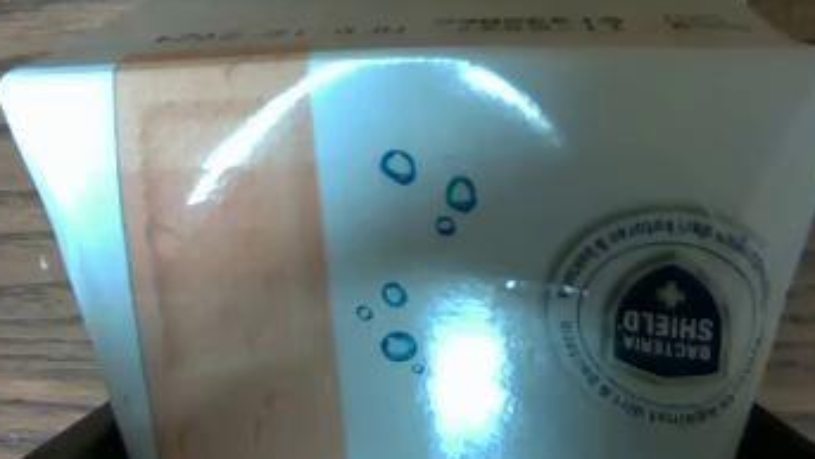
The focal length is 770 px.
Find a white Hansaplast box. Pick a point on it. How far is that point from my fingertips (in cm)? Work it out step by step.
Where the fingertips would meet: pixel (419, 437), depth ≈ 9.5 cm
White Hansaplast box: pixel (431, 203), depth ≈ 6.6 cm
Ahead = object depth - fingertip depth = 6.6 - 9.5 = -2.9 cm
Right of the fingertips ≈ 0.1 cm
Down from the fingertips ≈ -3.1 cm
Total distance = sqrt(ahead^2 + right^2 + down^2) = sqrt((-2.9)^2 + 0.1^2 + (-3.1)^2) = 4.2 cm
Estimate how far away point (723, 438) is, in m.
0.07
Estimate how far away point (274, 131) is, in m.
0.07
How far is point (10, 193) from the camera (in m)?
0.12
